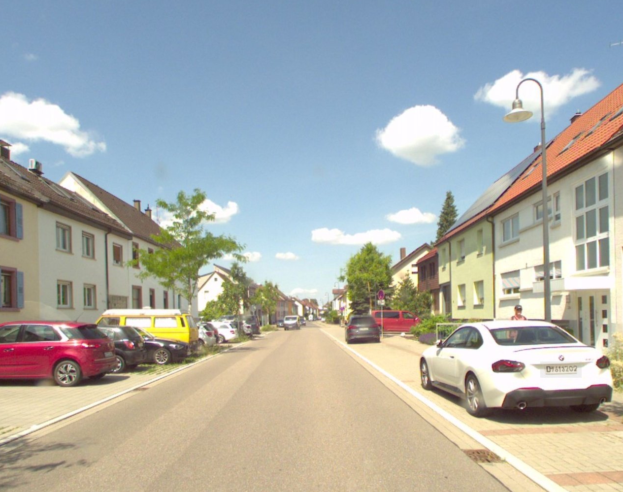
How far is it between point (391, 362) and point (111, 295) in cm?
2034

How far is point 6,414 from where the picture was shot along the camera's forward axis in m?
7.80

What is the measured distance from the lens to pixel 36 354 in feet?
36.9

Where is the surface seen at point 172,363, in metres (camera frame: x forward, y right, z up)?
(16.85, -5.07, -4.24)

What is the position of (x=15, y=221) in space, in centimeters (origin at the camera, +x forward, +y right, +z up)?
(2017, -1248, 95)

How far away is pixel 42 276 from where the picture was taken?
71.6 feet

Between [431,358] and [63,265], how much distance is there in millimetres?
20757

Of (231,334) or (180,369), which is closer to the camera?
(180,369)

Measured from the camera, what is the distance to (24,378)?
11.2m

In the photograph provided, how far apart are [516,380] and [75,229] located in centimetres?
2467

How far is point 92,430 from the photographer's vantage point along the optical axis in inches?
256

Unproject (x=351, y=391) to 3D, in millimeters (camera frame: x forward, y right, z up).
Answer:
(9668, 835, -2998)

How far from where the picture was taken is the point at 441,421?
667cm

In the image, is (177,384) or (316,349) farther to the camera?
(316,349)

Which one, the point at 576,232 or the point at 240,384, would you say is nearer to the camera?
the point at 240,384

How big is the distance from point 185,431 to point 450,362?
14.7 feet

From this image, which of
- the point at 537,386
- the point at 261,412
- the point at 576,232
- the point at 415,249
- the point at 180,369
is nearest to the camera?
the point at 537,386

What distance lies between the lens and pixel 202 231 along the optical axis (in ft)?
79.1

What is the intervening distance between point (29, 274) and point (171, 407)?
16.1m

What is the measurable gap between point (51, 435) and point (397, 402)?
5.63 meters

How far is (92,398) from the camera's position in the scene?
31.1ft

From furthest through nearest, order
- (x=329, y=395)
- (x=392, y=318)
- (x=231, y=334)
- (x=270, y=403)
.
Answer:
1. (x=392, y=318)
2. (x=231, y=334)
3. (x=329, y=395)
4. (x=270, y=403)

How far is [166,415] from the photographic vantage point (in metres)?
7.45
